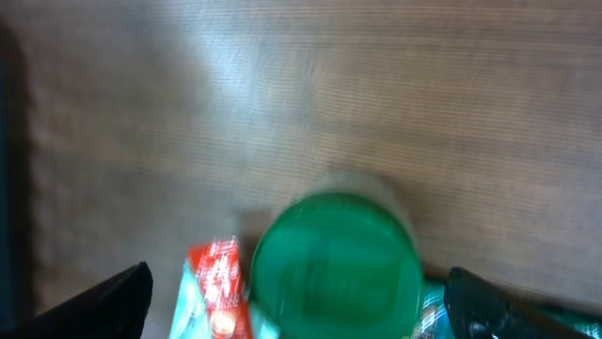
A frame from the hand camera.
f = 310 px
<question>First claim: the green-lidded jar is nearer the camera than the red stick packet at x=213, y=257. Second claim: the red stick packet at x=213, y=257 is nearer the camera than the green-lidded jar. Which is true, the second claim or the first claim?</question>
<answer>The first claim</answer>
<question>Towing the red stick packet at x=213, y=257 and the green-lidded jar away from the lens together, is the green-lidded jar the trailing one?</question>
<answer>Yes</answer>
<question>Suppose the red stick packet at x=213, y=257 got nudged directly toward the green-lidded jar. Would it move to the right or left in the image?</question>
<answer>Right</answer>
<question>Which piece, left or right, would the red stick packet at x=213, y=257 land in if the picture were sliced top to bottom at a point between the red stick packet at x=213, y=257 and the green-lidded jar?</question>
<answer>Left</answer>
